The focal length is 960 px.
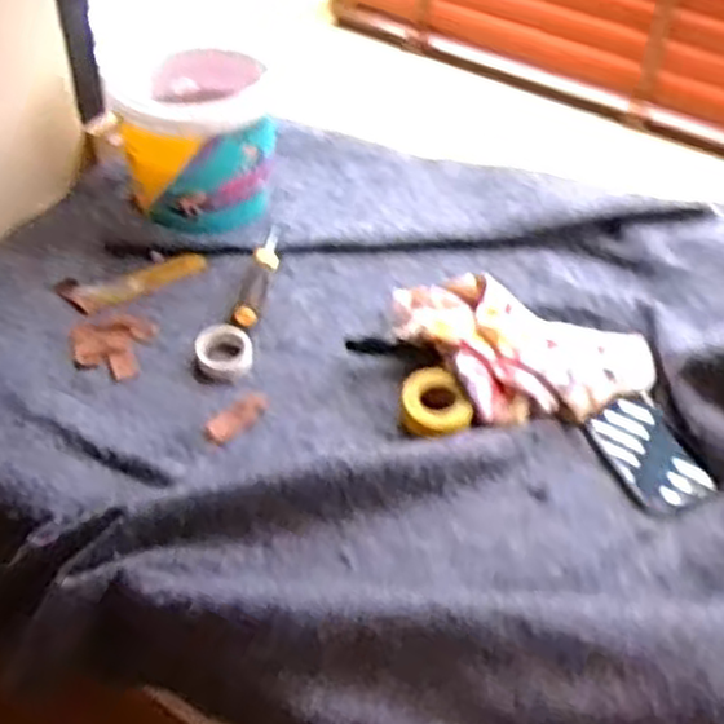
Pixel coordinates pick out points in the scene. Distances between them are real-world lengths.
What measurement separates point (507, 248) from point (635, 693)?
1.798 feet

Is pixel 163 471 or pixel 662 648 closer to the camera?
pixel 662 648

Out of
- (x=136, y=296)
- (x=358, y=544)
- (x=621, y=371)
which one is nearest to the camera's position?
(x=358, y=544)

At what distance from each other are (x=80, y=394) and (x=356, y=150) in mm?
518

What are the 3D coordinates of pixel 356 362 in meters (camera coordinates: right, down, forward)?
(-0.007, -0.002, 1.003)

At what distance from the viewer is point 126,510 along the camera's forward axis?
0.851m

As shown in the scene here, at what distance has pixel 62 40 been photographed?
1.150m

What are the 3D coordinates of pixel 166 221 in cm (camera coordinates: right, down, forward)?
(-23.8, -17.0, 113.6)

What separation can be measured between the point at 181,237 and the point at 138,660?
480 mm

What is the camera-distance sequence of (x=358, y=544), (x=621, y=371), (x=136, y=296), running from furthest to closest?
(x=136, y=296), (x=621, y=371), (x=358, y=544)

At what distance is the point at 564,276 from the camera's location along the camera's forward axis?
44.11 inches

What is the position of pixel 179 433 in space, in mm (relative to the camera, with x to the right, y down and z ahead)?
(-181, 68, 950)

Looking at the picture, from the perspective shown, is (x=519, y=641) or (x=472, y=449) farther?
(x=472, y=449)

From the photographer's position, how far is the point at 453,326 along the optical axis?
98.7 centimetres

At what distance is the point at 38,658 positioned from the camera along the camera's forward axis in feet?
3.038

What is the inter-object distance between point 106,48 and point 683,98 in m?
0.798

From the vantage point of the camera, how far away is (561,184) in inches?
46.38

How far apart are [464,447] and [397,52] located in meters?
0.889

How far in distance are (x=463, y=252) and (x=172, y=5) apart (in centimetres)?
57.0

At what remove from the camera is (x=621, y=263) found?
1120mm

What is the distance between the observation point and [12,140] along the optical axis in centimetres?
113.2

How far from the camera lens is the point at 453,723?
786mm

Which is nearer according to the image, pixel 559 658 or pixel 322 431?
pixel 559 658
